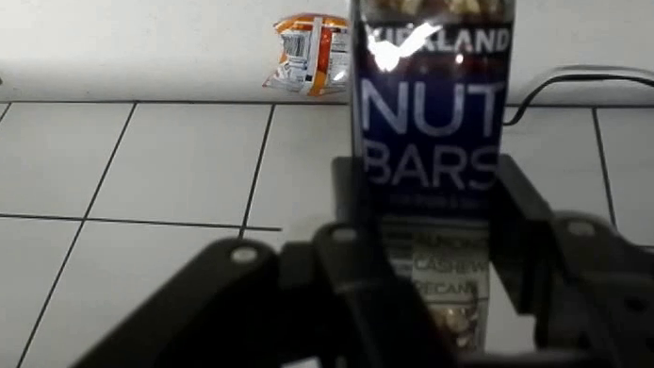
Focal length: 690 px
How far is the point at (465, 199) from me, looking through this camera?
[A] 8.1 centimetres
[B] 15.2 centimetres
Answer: B
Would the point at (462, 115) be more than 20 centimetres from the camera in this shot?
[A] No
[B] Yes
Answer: A
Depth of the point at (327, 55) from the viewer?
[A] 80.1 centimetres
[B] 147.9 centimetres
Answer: A
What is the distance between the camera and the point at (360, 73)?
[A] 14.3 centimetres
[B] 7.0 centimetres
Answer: A
